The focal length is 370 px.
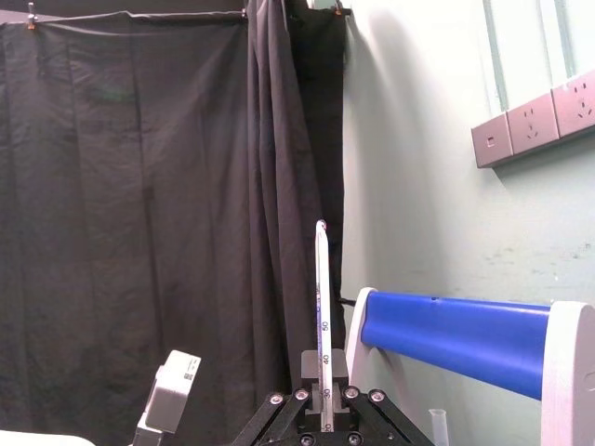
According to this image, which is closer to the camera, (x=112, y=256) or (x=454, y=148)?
(x=454, y=148)

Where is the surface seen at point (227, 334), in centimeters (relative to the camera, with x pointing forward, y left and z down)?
(109.0, 22.0, 31.6)

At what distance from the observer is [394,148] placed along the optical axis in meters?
1.080

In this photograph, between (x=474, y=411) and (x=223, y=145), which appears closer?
(x=474, y=411)

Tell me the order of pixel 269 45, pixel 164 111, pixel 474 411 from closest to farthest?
pixel 474 411 → pixel 269 45 → pixel 164 111

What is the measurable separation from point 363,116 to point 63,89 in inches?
37.87

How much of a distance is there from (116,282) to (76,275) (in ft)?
0.380

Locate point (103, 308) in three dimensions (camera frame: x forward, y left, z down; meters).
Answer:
(1.075, 0.584, 0.234)

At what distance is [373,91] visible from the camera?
1171 millimetres

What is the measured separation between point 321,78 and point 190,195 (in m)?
0.590

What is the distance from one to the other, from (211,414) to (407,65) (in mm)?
1146

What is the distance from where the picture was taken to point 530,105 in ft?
2.089

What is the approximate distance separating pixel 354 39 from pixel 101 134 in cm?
89.3

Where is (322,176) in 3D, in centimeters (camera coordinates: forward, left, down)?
(120.7, -6.9, -17.4)

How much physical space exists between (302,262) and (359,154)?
53.9cm

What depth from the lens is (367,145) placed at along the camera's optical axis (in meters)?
1.216

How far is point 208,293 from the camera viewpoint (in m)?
1.116

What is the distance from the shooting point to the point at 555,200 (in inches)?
25.38

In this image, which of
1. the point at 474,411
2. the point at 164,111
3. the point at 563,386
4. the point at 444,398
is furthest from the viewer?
the point at 164,111

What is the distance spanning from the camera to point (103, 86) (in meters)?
1.152

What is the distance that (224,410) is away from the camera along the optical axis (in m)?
1.063

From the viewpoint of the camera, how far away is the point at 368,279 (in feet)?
4.116

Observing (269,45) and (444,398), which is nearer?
(444,398)
